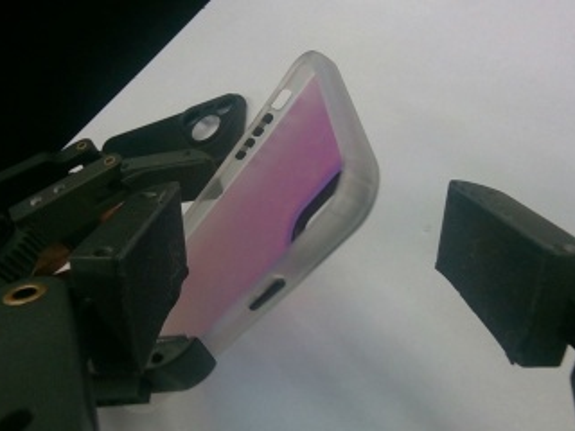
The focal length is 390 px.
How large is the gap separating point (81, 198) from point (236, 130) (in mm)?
185

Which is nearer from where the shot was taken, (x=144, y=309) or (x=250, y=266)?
(x=144, y=309)

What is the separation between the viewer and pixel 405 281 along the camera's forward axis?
21.5 cm

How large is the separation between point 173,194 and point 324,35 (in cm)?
31.5

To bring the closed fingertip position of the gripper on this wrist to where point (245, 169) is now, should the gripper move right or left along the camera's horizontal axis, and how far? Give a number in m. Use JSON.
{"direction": "left", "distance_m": 0.025}

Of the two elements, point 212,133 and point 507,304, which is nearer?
point 507,304

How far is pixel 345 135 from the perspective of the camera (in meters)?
0.10

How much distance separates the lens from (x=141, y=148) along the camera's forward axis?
0.37 m

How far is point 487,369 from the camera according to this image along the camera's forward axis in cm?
17.9

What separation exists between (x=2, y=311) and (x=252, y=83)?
33.3 cm

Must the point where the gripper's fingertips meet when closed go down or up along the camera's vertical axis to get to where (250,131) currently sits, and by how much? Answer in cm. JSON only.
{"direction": "up", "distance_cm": 4.2}

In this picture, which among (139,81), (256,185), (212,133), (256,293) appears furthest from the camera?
(139,81)

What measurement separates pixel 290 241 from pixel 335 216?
24mm

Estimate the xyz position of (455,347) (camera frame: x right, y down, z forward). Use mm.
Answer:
(81, 64, 188)

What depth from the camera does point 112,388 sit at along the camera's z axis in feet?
0.36

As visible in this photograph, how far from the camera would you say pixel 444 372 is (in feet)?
0.61

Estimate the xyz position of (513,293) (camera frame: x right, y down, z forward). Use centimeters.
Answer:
(4.7, 1.6, 8.2)

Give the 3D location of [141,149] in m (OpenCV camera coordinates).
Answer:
(-0.140, -0.063, 0.371)

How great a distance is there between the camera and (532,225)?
0.267ft

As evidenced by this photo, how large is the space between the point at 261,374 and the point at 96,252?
0.576 feet

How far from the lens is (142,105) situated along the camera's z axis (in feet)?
1.42

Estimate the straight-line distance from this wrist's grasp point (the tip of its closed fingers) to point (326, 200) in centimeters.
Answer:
1.9

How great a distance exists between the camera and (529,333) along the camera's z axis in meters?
0.08

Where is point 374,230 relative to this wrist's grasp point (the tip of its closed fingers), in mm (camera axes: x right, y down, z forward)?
(45, 3, 125)

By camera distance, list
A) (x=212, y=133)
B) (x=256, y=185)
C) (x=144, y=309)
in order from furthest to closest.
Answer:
(x=212, y=133), (x=256, y=185), (x=144, y=309)

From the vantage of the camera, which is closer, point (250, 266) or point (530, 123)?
point (250, 266)
